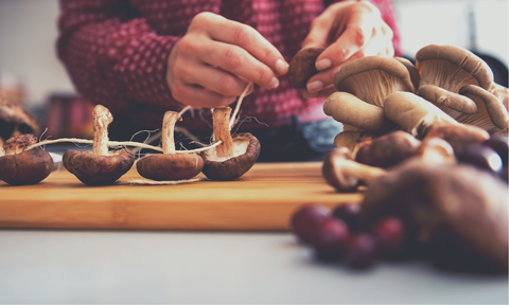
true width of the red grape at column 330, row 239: 2.2 cm.
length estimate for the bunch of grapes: 6.3 cm.
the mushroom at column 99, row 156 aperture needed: 5.5 cm.
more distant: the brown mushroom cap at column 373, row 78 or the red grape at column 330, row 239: The brown mushroom cap.
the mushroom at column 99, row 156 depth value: 45.1 cm.
